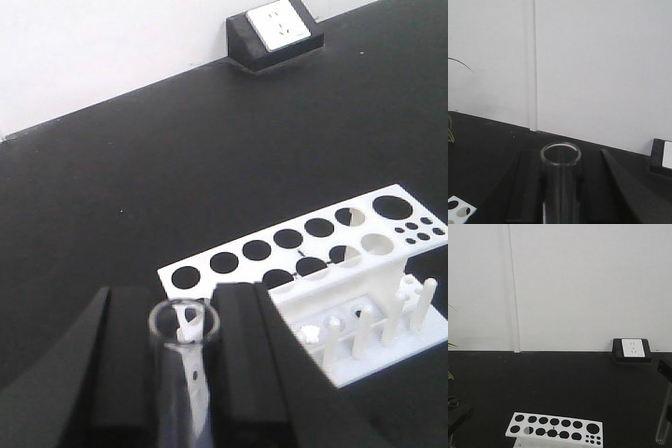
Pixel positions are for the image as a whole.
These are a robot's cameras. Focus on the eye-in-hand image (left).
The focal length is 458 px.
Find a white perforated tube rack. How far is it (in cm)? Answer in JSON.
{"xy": [312, 271], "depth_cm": 35.3}
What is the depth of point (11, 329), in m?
0.455
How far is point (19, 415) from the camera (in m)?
0.067
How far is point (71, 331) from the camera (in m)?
0.094
